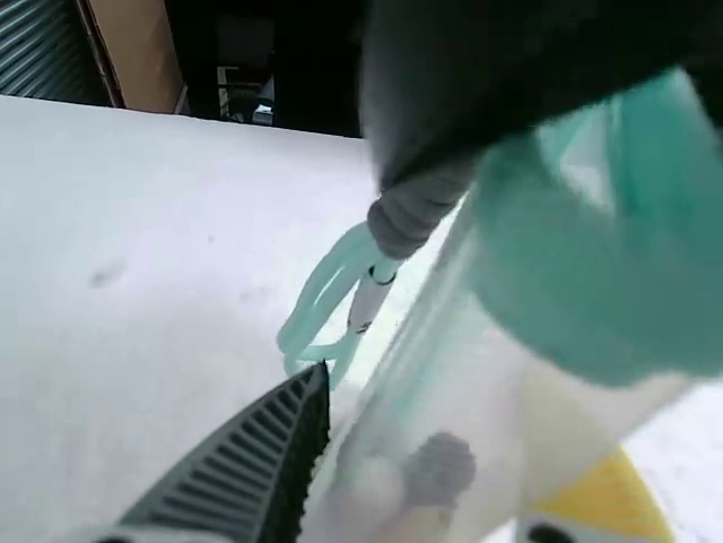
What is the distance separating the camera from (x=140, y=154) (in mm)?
408

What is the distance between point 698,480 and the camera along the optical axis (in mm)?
272

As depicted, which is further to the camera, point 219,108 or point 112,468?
point 219,108

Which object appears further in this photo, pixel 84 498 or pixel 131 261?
pixel 131 261

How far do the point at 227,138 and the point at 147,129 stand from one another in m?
0.066

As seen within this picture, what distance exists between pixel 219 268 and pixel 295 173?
0.125m

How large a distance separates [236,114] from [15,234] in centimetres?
134.5

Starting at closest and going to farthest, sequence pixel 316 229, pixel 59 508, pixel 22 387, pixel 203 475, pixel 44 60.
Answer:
pixel 203 475 → pixel 59 508 → pixel 22 387 → pixel 316 229 → pixel 44 60

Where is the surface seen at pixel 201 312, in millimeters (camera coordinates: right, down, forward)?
(-96, 24, 305)

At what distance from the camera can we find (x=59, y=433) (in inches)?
9.46

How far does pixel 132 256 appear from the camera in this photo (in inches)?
12.96

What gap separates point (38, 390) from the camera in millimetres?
254

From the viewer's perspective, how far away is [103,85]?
92.2 cm

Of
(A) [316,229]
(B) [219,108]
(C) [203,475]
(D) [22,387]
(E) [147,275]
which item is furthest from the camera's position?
(B) [219,108]

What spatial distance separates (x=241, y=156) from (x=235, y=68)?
1.186 m

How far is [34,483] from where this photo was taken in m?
0.223

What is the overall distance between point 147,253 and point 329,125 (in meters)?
0.373

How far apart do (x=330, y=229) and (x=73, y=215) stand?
0.575 ft

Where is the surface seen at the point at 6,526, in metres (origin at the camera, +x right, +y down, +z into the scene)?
(-0.147, 0.105, 0.209)

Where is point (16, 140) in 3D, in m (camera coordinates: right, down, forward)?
(-0.269, -0.102, 0.397)

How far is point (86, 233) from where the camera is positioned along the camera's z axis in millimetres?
338

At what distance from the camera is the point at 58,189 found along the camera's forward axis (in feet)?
1.197

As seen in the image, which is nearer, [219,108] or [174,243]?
[174,243]
